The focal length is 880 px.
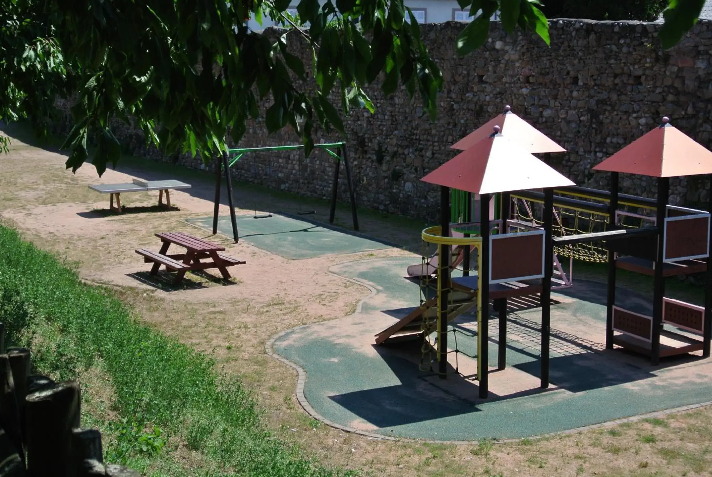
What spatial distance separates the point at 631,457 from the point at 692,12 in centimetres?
494

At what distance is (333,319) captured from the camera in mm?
10451

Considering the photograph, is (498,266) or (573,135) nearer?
(498,266)

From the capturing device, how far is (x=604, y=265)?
13.3 metres

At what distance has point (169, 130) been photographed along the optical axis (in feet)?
17.2

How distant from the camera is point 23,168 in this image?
23.0 metres

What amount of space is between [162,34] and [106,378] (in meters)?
2.81

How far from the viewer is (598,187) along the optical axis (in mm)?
13375

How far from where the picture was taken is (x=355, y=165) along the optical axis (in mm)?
18423

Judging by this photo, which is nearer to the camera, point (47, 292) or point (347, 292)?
point (47, 292)

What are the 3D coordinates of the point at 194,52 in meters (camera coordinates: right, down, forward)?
(-0.83, -0.96, 4.52)

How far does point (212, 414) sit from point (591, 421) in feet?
10.4

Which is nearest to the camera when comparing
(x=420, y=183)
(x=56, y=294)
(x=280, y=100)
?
(x=280, y=100)

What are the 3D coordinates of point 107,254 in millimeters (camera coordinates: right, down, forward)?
(-3917, 247, 13827)

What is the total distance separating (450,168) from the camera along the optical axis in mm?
8404

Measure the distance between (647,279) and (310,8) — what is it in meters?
9.21

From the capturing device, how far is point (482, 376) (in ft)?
26.1

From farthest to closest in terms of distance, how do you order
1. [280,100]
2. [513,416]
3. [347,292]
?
[347,292]
[513,416]
[280,100]

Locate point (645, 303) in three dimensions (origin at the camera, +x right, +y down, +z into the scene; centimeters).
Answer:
(363, 82, 1102)

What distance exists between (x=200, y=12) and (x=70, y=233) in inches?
468

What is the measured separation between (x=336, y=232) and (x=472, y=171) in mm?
7884

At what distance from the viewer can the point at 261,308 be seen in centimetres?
1090

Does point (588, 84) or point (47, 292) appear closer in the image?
point (47, 292)
